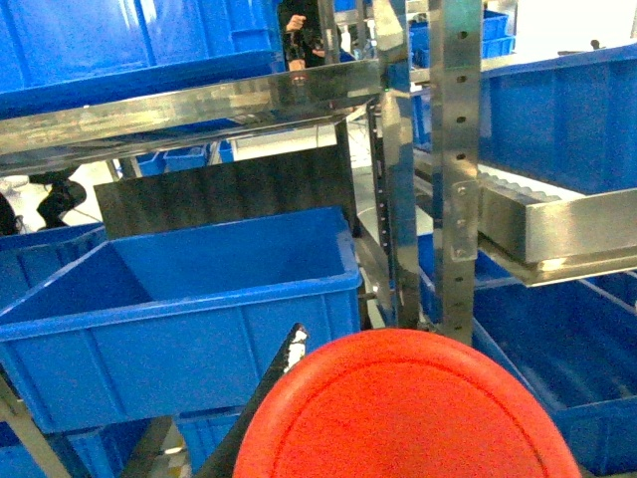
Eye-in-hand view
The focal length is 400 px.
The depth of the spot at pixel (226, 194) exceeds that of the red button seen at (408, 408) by 70.1 centimetres.
